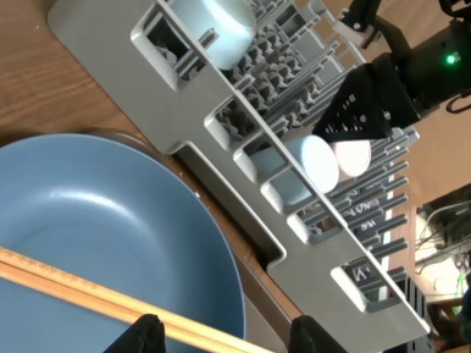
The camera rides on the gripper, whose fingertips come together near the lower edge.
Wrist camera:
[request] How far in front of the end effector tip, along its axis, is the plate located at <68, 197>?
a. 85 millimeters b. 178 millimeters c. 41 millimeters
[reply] b.
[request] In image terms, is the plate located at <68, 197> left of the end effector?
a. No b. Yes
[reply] b.
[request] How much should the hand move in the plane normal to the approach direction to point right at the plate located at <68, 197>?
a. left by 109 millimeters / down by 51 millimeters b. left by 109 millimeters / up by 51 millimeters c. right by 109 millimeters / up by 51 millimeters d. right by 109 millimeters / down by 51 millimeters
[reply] a.
